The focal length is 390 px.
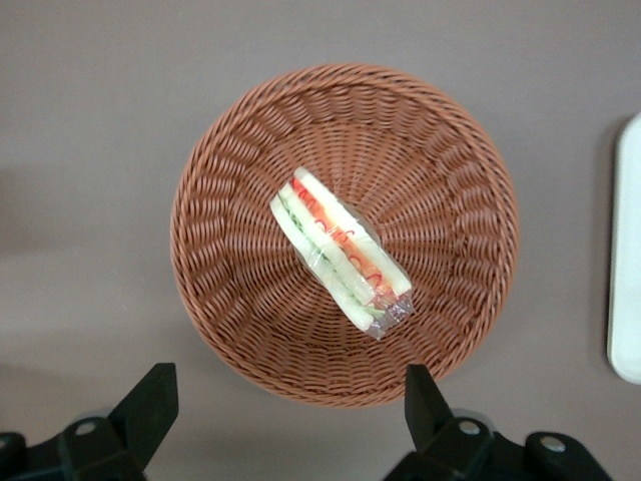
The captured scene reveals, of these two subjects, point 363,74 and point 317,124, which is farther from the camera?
point 317,124

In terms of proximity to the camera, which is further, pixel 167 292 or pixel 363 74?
pixel 167 292

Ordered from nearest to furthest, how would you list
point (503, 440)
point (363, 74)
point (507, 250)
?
point (503, 440)
point (363, 74)
point (507, 250)

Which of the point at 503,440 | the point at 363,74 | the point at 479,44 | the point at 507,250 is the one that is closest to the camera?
the point at 503,440

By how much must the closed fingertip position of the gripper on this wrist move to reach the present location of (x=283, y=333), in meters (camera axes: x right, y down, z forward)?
(-0.027, 0.034, 0.222)

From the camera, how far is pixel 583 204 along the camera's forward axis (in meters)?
0.37

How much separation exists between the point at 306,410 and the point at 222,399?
0.09m

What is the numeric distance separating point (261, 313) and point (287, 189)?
12.7 cm

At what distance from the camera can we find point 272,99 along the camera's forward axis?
0.30 metres

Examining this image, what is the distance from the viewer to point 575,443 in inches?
3.72

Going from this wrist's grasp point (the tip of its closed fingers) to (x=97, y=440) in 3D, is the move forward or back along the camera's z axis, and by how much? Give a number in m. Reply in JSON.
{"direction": "back", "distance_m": 0.064}

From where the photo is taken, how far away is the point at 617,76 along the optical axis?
1.159 ft

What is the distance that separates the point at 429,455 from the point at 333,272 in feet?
0.63

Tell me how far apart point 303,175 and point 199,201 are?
9.3 cm

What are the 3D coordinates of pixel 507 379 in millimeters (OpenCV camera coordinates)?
(191, 138, 401)

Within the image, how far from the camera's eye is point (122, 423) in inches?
4.39

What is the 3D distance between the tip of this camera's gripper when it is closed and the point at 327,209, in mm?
160

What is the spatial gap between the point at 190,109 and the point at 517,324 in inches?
15.06

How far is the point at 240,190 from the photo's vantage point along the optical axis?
1.192ft

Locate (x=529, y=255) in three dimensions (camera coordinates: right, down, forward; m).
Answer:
(0.203, 0.009, 0.380)

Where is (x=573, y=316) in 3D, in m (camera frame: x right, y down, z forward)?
(0.252, 0.071, 0.389)

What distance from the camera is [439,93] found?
0.989 ft

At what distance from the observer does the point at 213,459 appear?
42.0 cm

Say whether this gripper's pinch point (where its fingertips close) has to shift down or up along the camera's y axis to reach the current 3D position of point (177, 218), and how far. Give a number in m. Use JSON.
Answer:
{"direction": "up", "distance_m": 0.075}

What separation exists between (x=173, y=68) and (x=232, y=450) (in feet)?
1.28

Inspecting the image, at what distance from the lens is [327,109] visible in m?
0.34

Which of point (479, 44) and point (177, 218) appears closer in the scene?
point (177, 218)
